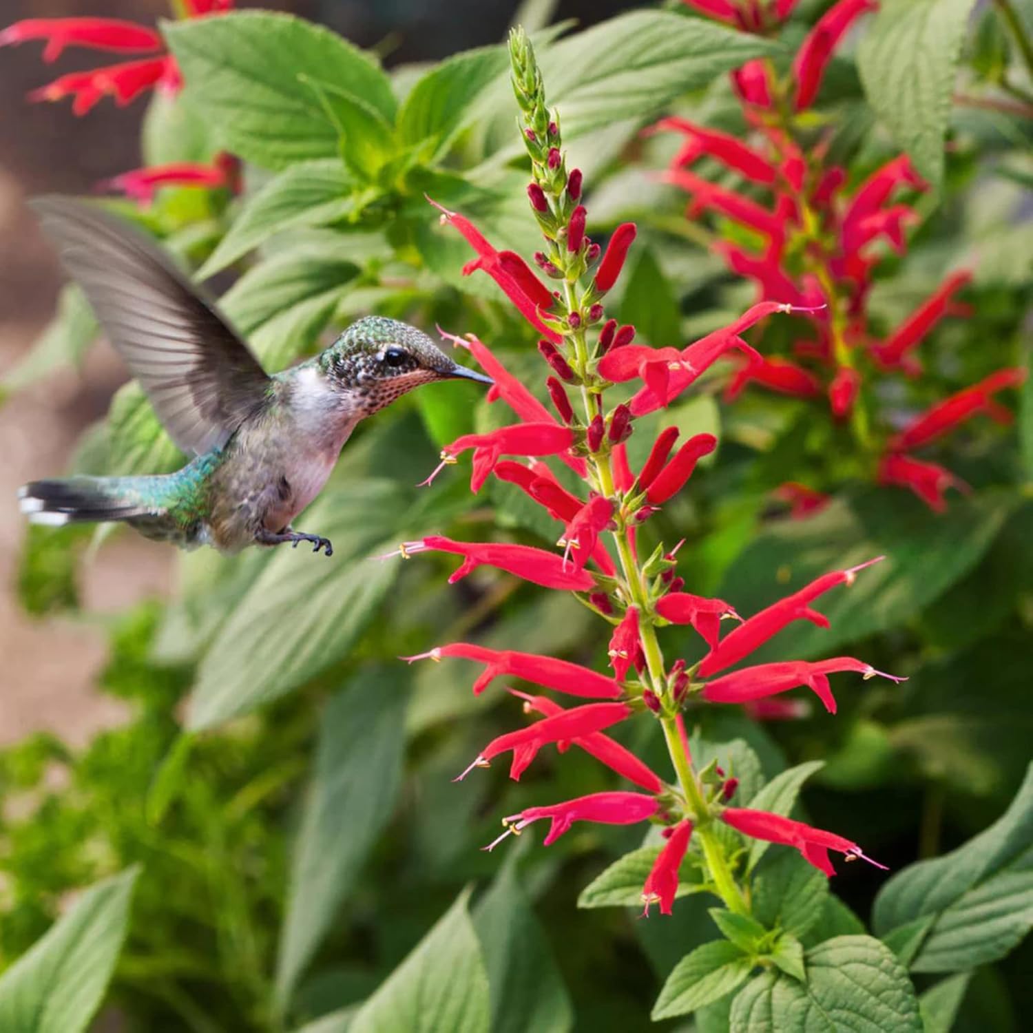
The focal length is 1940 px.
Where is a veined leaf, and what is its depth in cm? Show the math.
Location: (270, 82)
Opposite edges: (171, 51), (392, 115)
Size in pixels = √((392 − 171)² + (115 − 51)²) = 230 px
Real size ≈ 4.9 cm
Distance = focal length × real size ÷ size in pixels = 1940 × 4.9 ÷ 230 = 41.3 cm
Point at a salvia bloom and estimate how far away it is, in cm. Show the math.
Location: (615, 536)
Opposite edges: (522, 34), (671, 908)
Size in pixels = √((671 − 522)² + (908 − 34)²) = 887 px
Real size ≈ 14.1 cm
Distance = focal length × real size ÷ size in pixels = 1940 × 14.1 ÷ 887 = 30.8 cm
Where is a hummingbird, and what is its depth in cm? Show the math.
Location: (221, 399)
Opposite edges: (35, 209), (337, 456)
Size in pixels = √((337 − 35)² + (456 − 209)²) = 390 px
Real size ≈ 6.6 cm
Distance = focal length × real size ÷ size in pixels = 1940 × 6.6 ÷ 390 = 32.8 cm
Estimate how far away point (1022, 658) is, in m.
0.49
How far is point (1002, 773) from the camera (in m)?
0.47
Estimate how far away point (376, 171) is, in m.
0.40
